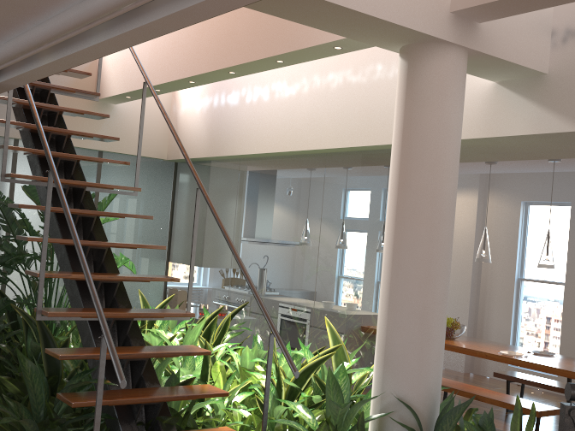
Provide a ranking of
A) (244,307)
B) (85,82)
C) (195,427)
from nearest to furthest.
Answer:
(195,427) → (244,307) → (85,82)

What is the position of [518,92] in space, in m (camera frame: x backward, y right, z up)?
(-4.03, 1.24, 0.66)

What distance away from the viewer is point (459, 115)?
3539 millimetres

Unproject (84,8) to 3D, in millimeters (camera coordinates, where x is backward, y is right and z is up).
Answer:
(-2471, -649, 660)

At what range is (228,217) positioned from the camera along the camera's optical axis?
261 inches

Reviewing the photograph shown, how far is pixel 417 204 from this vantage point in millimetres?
3467

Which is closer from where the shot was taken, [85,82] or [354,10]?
[354,10]

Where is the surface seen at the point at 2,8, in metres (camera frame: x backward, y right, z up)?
(-2.74, -1.00, 0.73)

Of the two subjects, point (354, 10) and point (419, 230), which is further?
point (419, 230)

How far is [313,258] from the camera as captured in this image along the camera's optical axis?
18.4 ft

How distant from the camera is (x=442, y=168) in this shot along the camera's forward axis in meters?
3.48

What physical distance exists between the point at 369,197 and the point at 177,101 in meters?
2.83

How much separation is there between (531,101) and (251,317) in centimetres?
311

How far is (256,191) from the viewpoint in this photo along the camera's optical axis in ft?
20.7

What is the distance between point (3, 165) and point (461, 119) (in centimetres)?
251

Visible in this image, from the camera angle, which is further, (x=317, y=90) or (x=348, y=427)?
(x=317, y=90)

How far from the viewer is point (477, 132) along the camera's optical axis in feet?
13.9

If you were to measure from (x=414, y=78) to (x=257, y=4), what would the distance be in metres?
0.83

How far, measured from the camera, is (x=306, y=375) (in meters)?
4.28

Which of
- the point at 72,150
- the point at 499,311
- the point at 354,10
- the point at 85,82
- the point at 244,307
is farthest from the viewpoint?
the point at 499,311

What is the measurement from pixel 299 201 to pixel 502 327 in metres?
5.02

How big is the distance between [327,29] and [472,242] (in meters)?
7.16

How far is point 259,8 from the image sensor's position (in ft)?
10.6
